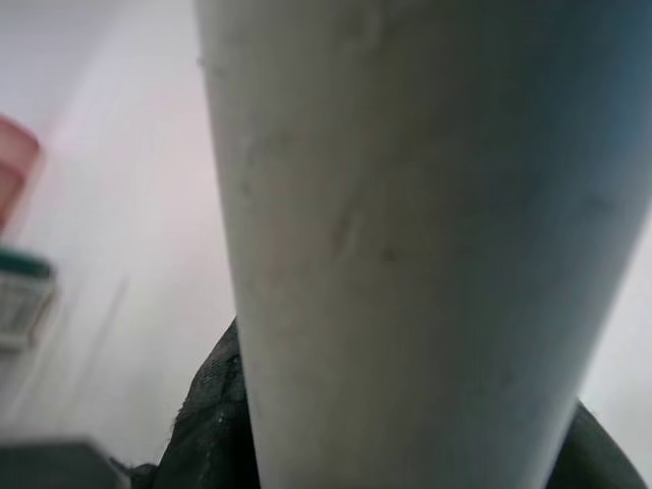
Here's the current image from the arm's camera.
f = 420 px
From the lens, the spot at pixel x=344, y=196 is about 4.9 cm away.
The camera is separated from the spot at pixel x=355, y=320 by 5.2 cm.
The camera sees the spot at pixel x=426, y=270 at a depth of 4.9 cm.
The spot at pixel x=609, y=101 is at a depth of 5.2 cm.
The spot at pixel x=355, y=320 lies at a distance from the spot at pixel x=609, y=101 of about 4.2 cm.
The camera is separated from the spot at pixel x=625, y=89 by 5.3 cm.
